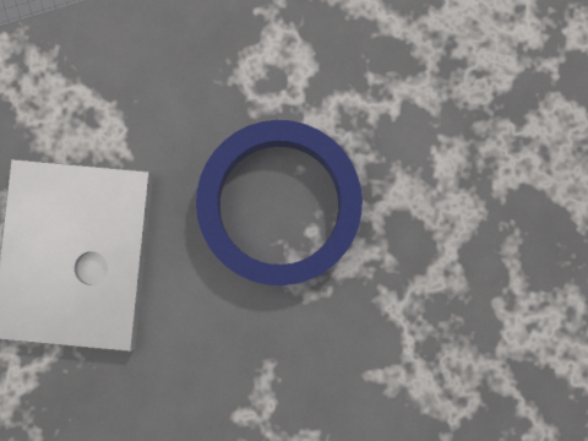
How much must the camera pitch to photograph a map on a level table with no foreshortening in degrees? 4
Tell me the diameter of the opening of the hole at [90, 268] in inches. 0.8
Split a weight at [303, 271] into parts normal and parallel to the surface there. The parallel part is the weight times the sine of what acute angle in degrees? 0
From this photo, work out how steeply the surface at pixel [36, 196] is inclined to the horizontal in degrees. 0
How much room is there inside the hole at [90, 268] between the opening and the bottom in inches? 0.3
